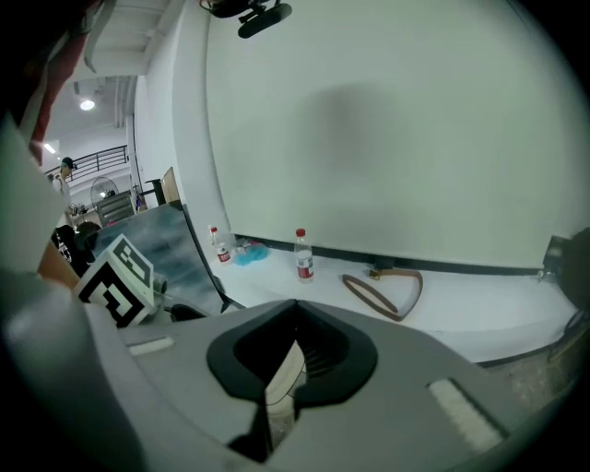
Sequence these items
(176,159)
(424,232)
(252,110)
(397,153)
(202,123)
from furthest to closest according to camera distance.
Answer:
(202,123) > (176,159) > (252,110) > (424,232) > (397,153)

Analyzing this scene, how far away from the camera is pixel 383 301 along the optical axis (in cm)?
38.1

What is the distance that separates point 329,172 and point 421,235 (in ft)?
1.230

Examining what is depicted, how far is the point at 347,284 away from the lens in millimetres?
496

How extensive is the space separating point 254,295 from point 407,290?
0.650 metres

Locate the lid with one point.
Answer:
[281, 373]

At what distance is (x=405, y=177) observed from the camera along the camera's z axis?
1.107 feet

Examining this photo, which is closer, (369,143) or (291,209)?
(369,143)

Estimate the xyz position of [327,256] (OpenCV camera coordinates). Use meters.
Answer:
(0.151, 0.122, 0.697)

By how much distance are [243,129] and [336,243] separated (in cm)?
65.4

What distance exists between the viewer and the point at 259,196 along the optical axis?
0.638 meters

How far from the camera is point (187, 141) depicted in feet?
1.842

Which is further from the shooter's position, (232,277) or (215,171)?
(215,171)

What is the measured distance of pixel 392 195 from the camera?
37.7 centimetres

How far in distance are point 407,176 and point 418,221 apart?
146mm

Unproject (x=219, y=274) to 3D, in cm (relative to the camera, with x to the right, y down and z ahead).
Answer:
(-46.6, 24.7, 74.8)

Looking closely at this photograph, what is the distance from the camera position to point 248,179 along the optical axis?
63.0cm

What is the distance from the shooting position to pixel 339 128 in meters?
0.370
